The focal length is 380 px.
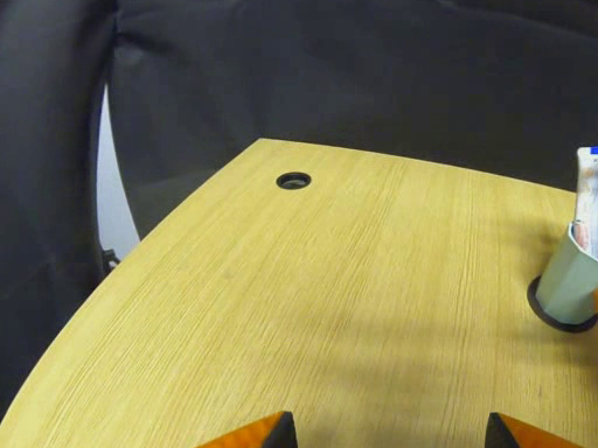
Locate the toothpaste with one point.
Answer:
[593, 197]

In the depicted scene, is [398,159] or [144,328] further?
[398,159]

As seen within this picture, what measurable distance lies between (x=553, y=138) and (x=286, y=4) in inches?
18.67

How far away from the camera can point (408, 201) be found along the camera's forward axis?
0.506 m

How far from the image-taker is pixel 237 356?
32.7 centimetres

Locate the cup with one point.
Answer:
(576, 281)

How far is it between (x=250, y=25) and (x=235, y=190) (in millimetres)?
317

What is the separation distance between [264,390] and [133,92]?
0.712m

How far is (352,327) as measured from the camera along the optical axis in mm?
344

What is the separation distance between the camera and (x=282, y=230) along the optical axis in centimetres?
47.4

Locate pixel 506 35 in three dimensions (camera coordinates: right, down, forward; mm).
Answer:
(252, -301, 388)

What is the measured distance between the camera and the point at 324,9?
1.565ft

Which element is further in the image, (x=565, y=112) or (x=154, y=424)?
(x=565, y=112)

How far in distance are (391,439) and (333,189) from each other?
38.9 cm

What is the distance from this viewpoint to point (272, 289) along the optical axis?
1.288 ft

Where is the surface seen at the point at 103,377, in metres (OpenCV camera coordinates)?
(-0.211, 0.163, 0.316)

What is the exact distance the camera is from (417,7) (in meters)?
0.417

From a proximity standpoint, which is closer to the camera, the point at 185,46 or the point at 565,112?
the point at 565,112

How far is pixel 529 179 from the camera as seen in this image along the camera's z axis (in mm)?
527
